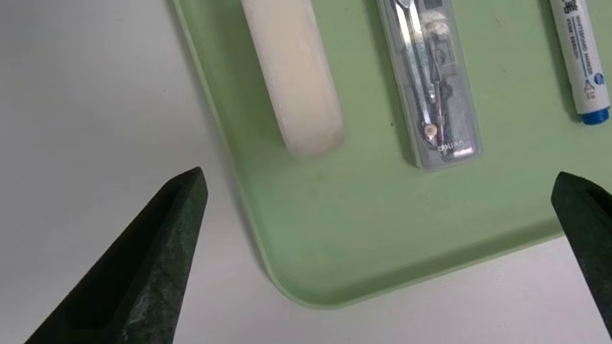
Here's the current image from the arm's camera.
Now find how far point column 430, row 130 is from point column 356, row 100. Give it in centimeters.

4.2 cm

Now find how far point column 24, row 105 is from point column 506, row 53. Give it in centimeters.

25.6 cm

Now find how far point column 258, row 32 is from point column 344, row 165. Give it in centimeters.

9.0 cm

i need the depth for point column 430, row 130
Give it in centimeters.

24.0 cm

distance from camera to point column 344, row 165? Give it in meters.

0.254 m

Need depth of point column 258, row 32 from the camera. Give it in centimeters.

19.2 cm

